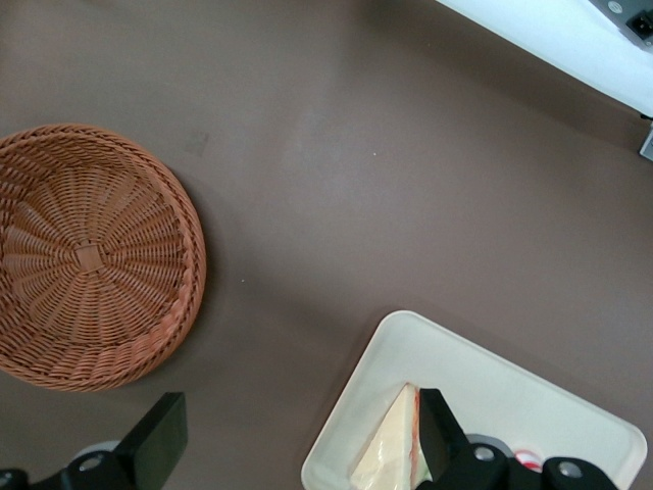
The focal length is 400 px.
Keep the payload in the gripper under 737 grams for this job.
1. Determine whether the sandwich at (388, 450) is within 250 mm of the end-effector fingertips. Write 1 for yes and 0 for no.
0
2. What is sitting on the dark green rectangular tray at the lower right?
The tray is actually off-white, not dark green, and a pale wedge-shaped item is resting on it.
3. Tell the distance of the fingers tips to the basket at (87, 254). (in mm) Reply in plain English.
About 419 mm from the basket at (87, 254).
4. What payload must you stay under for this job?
I must stay under 737 grams.
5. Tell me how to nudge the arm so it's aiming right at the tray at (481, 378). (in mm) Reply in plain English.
About 203 mm right and 160 mm down.
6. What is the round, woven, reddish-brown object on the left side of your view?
It is a wicker basket.
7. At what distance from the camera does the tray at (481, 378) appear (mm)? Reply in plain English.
It's roughly 493 mm from the lens.
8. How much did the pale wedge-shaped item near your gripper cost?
I can't tell its price from the photo.
